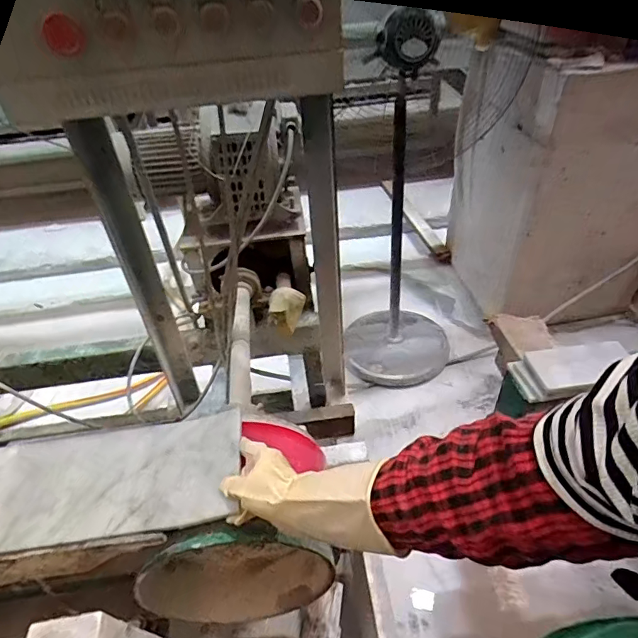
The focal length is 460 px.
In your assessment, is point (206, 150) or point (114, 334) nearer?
point (206, 150)

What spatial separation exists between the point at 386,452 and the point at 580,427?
1267mm

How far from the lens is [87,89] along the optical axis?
1.694 ft

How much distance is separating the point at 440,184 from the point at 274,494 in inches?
102.40

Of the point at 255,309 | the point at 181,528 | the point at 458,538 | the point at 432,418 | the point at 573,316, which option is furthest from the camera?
the point at 573,316

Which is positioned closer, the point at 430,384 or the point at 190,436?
the point at 190,436

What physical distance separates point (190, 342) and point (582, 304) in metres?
1.381

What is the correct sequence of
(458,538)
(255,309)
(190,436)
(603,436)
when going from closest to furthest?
(603,436)
(458,538)
(190,436)
(255,309)

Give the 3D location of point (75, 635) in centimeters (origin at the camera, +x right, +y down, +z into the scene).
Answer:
(-24.6, 32.1, 46.8)

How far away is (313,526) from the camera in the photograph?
0.440 m

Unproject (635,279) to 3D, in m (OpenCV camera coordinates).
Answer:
(1.123, -0.139, 1.636)

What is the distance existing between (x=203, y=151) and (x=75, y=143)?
12.40 inches

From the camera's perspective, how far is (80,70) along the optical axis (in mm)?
498

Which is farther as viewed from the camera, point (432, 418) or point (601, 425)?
point (432, 418)

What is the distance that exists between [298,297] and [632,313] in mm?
1399

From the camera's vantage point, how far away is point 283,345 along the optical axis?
49.84 inches

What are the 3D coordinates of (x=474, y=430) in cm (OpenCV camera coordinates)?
(12.6, 9.0, 37.2)

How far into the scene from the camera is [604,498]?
24.4cm

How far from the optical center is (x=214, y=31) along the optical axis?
0.494m

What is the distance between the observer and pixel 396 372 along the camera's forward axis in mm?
1668

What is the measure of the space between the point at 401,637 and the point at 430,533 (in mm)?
921

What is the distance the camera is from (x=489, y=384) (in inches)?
63.14

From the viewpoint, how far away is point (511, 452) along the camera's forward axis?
31.3 cm
